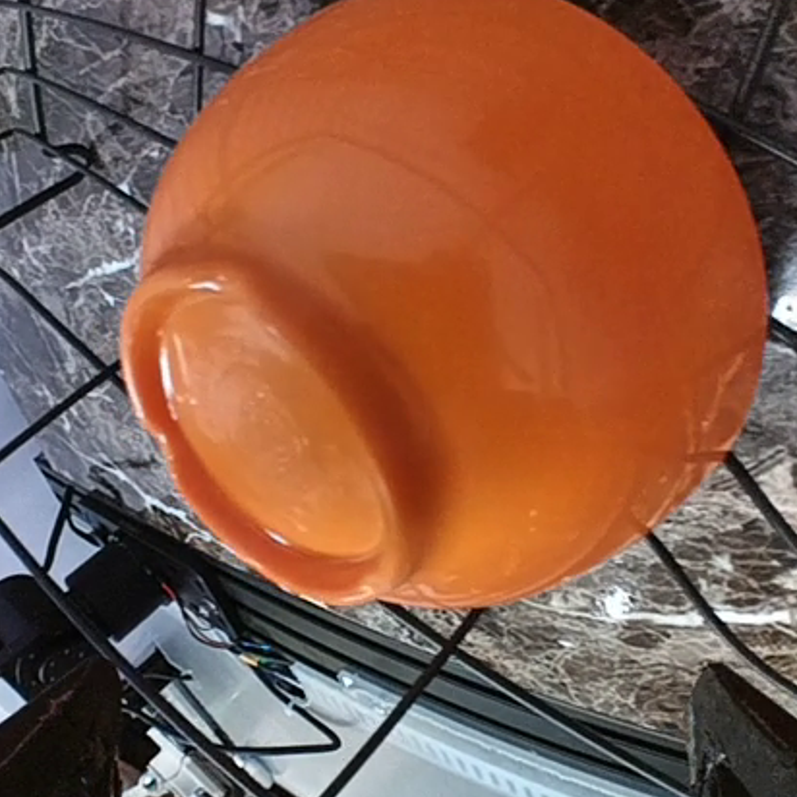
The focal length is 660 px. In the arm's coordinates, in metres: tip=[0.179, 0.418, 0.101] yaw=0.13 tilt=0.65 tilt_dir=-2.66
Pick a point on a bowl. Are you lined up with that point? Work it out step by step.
Bowl: pixel (445, 324)
Spot straight below the gripper: (622, 412)
Error right in the picture ≈ -0.005 m
Error up in the picture ≈ 0.060 m
Picture right, in the arm's axes = (cos(yaw), sin(yaw)) = (cos(0.13), sin(0.13)) = (0.992, 0.130)
Picture up, in the arm's axes = (-sin(yaw), cos(yaw)) = (-0.130, 0.992)
Move = error right * picture right + error up * picture up = -0.005 * (0.992, 0.130) + 0.060 * (-0.130, 0.992) = (-0.013, 0.059) m
Goal = tip + move = (0.179, 0.418) + (-0.013, 0.059) = (0.166, 0.477) m
Length of the move = sqrt((-0.013)^2 + 0.059^2) = 0.060 m
Lined up (within 0.02 m)? 0.060 >= 0.02, so no
